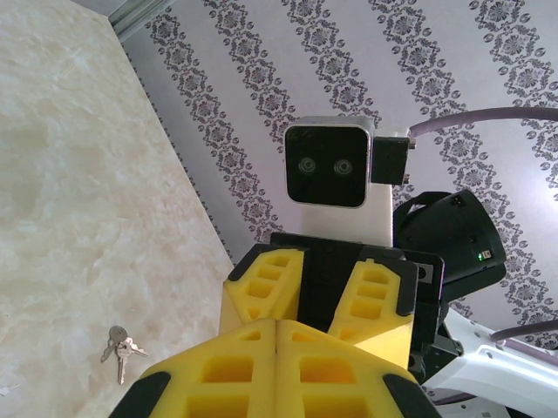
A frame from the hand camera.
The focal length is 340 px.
Depth to point [39, 246], please.
(1) 63 centimeters
(2) 34 centimeters

2

Which one is farther, camera-wise: point [376, 15] or point [78, 385]?
(1) point [376, 15]
(2) point [78, 385]

1

Does the camera see point [118, 286] at a greater distance than point [419, 38]?
(1) No
(2) Yes

1

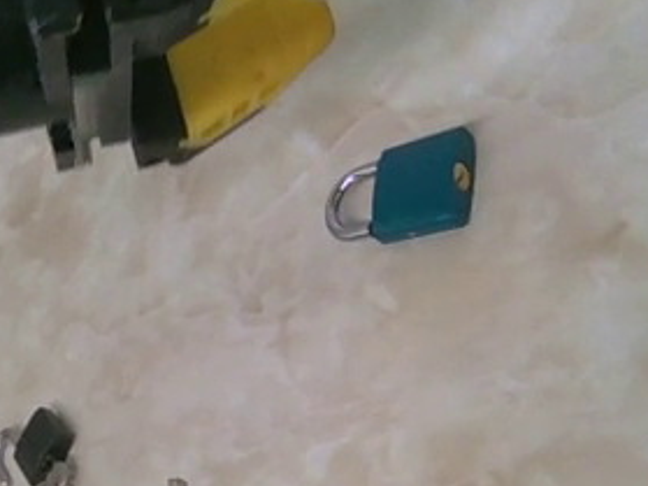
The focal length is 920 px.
Depth to point [495, 91], please.
(1) 17 centimeters
(2) 35 centimeters

2

Which one is farther, camera-wise: point [49, 173] or point [272, 1]?
(1) point [49, 173]
(2) point [272, 1]

1

Does the camera see point [347, 284] at a greater distance than point [635, 229]?
(1) Yes
(2) No

1

